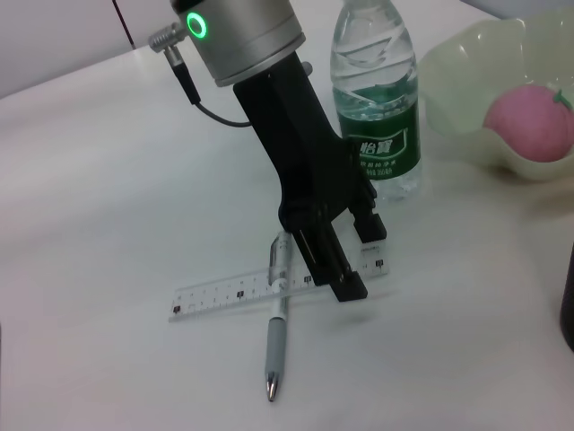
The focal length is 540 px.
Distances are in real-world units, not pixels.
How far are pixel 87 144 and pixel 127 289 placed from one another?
251mm

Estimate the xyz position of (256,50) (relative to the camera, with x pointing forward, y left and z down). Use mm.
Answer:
(260, 18, -79)

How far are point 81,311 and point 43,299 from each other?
0.04 m

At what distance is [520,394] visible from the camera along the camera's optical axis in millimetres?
296

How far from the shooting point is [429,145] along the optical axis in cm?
47.7

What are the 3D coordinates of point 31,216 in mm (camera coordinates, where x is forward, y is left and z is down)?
(521, 248, 0)

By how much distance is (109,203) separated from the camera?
1.678 ft

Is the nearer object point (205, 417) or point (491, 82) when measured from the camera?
point (205, 417)

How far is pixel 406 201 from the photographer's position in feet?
1.41

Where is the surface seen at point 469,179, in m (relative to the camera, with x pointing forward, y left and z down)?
(0.434, -0.140, -0.030)

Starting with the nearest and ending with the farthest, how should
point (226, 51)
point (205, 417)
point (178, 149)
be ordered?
point (226, 51)
point (205, 417)
point (178, 149)

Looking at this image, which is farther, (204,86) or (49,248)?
(204,86)

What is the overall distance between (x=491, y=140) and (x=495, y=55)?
6.53 inches

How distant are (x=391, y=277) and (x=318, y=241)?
97 millimetres

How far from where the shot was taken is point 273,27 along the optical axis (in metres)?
0.26

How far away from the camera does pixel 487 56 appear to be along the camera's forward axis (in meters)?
0.50

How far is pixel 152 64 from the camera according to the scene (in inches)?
28.87

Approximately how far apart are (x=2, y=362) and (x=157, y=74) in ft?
1.41

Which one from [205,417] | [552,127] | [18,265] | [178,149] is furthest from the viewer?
[178,149]

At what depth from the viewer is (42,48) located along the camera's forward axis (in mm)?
742

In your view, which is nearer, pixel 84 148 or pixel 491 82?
pixel 491 82

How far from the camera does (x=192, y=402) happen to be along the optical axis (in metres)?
0.33

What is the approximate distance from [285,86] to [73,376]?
24.4cm
